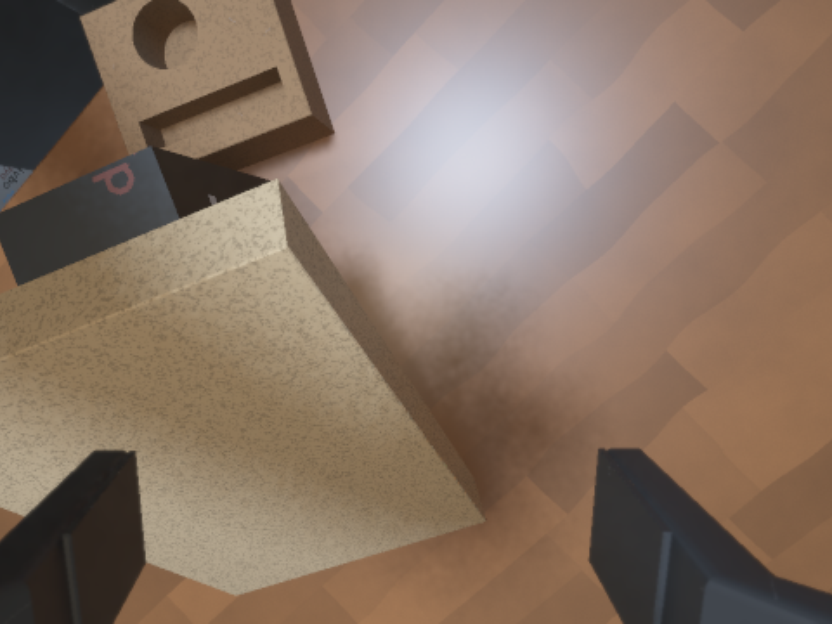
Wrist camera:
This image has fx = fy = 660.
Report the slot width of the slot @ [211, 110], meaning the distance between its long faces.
Around 15 mm

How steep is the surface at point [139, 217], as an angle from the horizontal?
Around 0 deg

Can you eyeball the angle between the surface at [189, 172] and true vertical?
Around 0 deg

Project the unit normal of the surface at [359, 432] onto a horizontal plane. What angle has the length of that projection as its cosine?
Around 41 deg

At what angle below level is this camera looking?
Around 82 deg

